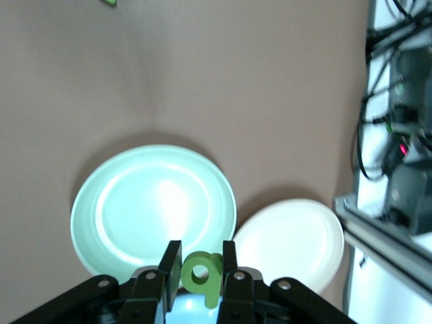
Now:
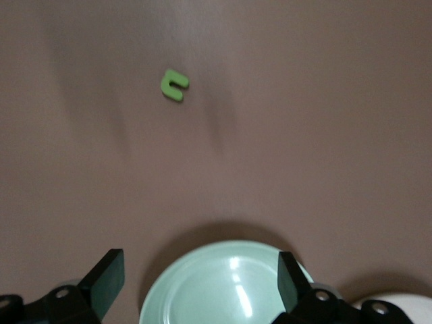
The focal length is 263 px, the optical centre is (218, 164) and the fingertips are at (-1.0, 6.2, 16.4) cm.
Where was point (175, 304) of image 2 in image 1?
[107, 203]
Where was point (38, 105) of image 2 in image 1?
out of view
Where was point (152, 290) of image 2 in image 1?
[85, 185]
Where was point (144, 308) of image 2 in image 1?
[77, 200]
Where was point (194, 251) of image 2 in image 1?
[125, 153]
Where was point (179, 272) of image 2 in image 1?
[111, 172]
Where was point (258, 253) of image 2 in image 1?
[184, 160]
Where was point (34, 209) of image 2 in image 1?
out of view
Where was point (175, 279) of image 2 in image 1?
[108, 179]
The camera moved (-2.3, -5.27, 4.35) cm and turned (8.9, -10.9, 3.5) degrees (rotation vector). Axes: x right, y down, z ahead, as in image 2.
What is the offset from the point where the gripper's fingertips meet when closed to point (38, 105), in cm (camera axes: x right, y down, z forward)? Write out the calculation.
Same point in image 1: out of view, so can't triangulate
Estimated depth ≈ 25.5 cm
Right of the camera ≈ -17.7 cm
Down from the camera ≈ -5.8 cm
From the fingertips = (right, down, depth) − fingertips = (-17.7, -5.8, 25.5) − (-1.0, 6.2, 16.4) = (-16.7, -12.0, 9.1) cm
If I closed now, would that point be between the fingertips? no
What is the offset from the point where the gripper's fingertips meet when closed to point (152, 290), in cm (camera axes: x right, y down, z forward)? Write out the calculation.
Same point in image 1: (85, 185)
Lens distortion: small
Without the rotation = (85, 185) rotated by (-8.9, 10.9, -3.5) degrees = (143, 230)
Disparity in y = 230 − 290 = -60 px
Pixels from centre = 230 − 164 = 66 px
Depth = (focal length × move down − pixels from centre × move ahead) ÷ disparity = (263 × (-5.27) − 66 × 4.35) ÷ (-60) = (-1386.01 − 287.1) ÷ (-60) = -1673.11 ÷ (-60) = 27.9 cm
Right of the camera = (x − centre x) × depth ÷ focal length = (152 − 218) × 27.9 ÷ 263 = -7.0 cm
Down from the camera = (y − centre y) × depth ÷ focal length = (290 − 164) × 27.9 ÷ 263 = 13.4 cm
From the fingertips = (right, down, depth) − fingertips = (-7.0, 13.4, 27.9) − (-1.0, 6.2, 16.4) = (-6.0, 7.2, 11.5) cm
If I closed now, would that point be between the fingertips? no
